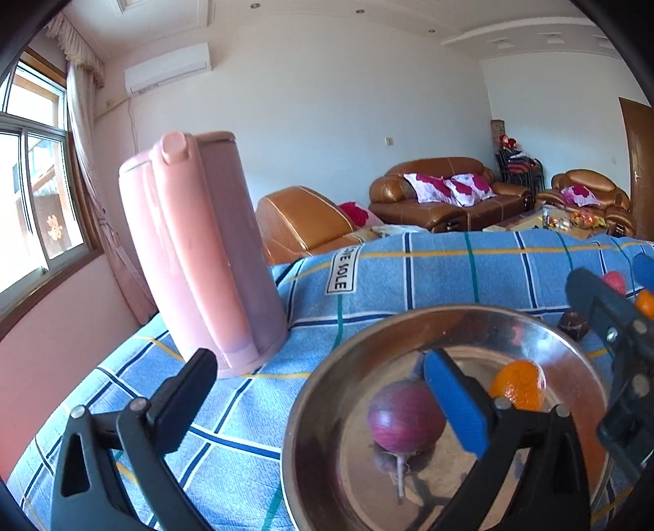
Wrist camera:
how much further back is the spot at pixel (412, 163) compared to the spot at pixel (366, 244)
Roughly 6.8 ft farther from the camera.
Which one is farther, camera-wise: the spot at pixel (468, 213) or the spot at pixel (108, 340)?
The spot at pixel (468, 213), I'd say.
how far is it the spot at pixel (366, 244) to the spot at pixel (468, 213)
Best guess: 6.8 ft.
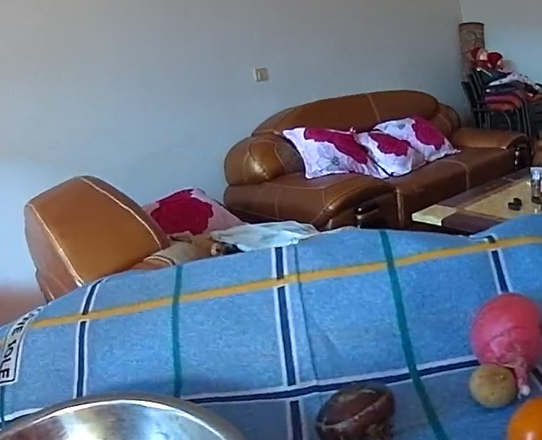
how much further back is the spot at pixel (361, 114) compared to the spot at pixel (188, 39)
Roughly 1.5 ft farther from the camera.
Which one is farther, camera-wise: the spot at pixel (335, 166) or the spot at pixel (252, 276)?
The spot at pixel (335, 166), I'd say.
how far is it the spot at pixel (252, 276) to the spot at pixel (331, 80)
Best guess: 10.0 ft.
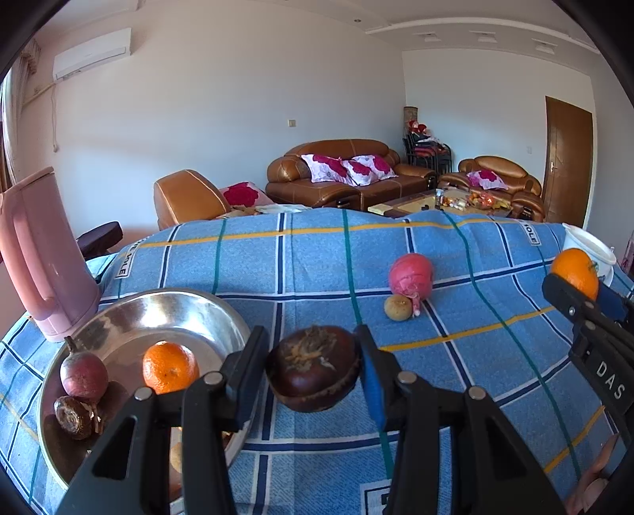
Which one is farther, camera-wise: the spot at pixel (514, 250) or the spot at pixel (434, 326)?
The spot at pixel (514, 250), I'd say.
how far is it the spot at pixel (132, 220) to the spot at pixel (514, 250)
Best guess: 8.3 ft.
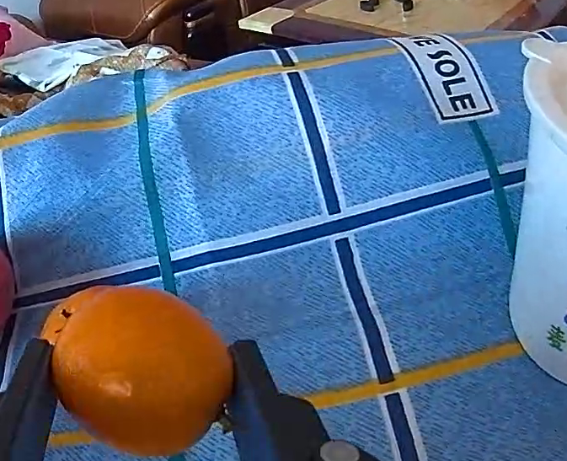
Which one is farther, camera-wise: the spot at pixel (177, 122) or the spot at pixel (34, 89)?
The spot at pixel (34, 89), I'd say.
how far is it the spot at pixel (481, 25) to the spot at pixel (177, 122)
Best guess: 4.2 ft.
